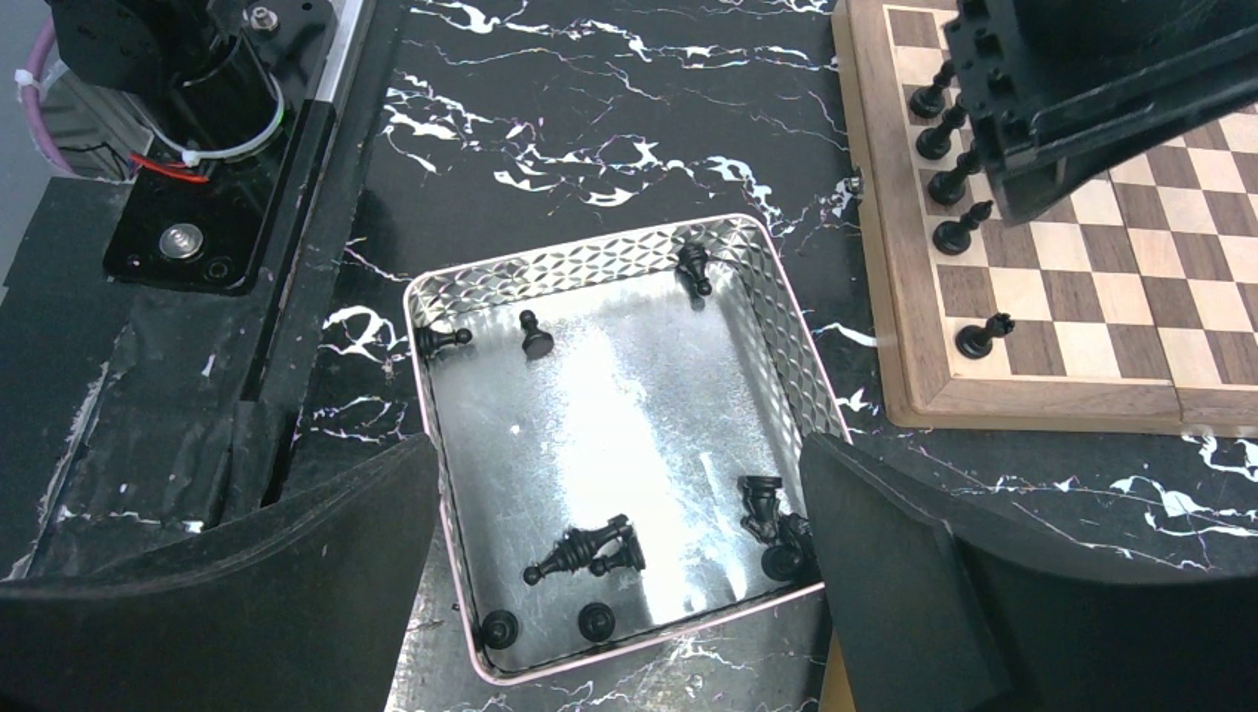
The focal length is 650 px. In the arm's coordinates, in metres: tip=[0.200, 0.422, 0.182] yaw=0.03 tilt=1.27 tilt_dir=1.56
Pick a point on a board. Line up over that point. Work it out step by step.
Board: at (1120, 278)
Spot straight below the gripper: (583, 532)
Offset right in the image ≈ 0.290 m
Offset up in the image ≈ 0.132 m
Image right, in the arm's axes = (cos(yaw), sin(yaw)) = (cos(0.03), sin(0.03)) = (1.000, 0.030)
Image up, in the arm's axes = (-sin(yaw), cos(yaw)) = (-0.030, 1.000)
Move = offset right × image right + offset up × image up = 0.290 × (1.000, 0.030) + 0.132 × (-0.030, 1.000) = (0.286, 0.141) m
New position = tip + move = (0.200, 0.422) + (0.286, 0.141) = (0.486, 0.563) m
Distance to move = √(0.286² + 0.141²) = 0.319 m
Lined up to begin with (within 0.02 m)? 0.319 ≥ 0.02, so no
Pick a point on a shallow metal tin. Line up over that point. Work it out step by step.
Shallow metal tin: at (674, 399)
Spot straight below the gripper: (583, 532)
Offset right in the image ≈ 0.045 m
Offset up in the image ≈ 0.067 m
Image right, in the arm's axes = (cos(yaw), sin(yaw)) = (cos(0.03), sin(0.03)) = (1.000, 0.030)
Image up, in the arm's axes = (-sin(yaw), cos(yaw)) = (-0.030, 1.000)
Move = offset right × image right + offset up × image up = 0.045 × (1.000, 0.030) + 0.067 × (-0.030, 1.000) = (0.043, 0.068) m
New position = tip + move = (0.200, 0.422) + (0.043, 0.068) = (0.243, 0.490) m
Distance to move = √(0.043² + 0.068²) = 0.080 m
Lined up to begin with (within 0.02 m)? 0.080 ≥ 0.02, so no
